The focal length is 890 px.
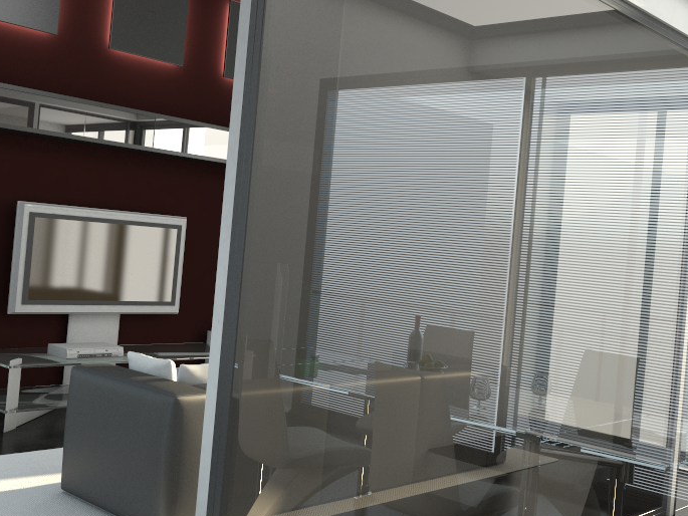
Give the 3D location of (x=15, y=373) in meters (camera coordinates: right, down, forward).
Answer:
(-2.12, 0.75, 5.95)

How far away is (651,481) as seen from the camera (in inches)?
66.8

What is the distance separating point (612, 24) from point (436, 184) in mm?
547

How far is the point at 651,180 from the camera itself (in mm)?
1723

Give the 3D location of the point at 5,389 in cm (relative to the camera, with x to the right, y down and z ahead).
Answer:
(-243, 94, 661)

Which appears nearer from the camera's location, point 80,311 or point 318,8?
point 318,8

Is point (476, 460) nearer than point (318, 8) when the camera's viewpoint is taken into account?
Yes

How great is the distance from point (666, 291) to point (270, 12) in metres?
1.43

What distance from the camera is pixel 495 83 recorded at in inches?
78.6

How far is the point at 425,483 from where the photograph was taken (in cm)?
209

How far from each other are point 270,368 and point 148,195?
205 inches

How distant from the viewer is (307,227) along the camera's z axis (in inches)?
94.8

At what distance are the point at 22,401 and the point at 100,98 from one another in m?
2.38

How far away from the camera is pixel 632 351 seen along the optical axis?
1.74m

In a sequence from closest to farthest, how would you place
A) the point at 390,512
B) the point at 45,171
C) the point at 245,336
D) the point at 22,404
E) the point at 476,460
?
the point at 476,460 → the point at 390,512 → the point at 245,336 → the point at 22,404 → the point at 45,171

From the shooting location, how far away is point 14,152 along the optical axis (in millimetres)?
6613

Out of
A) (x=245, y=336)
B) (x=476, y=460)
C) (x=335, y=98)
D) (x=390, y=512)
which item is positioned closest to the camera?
(x=476, y=460)

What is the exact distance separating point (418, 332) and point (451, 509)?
0.41 metres

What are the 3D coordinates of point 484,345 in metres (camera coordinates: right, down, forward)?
(0.32, 0.20, 1.99)

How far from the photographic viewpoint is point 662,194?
1705 millimetres

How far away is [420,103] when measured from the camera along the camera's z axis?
215 cm

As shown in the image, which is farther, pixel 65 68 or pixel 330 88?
pixel 65 68

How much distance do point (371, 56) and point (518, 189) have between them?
586 mm
